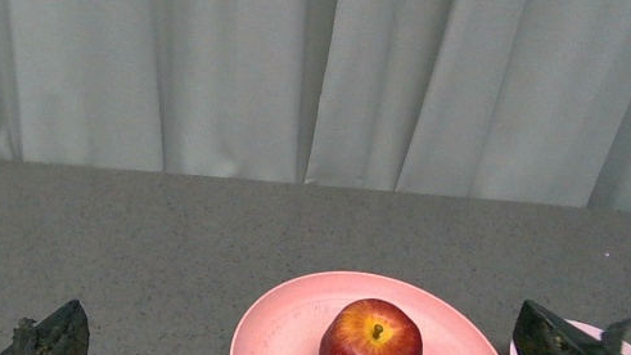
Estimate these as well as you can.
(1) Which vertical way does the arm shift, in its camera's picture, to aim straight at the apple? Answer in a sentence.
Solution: Go down.
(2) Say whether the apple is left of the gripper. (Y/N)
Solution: N
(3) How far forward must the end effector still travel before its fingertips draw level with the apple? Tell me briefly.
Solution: Around 197 mm to go.
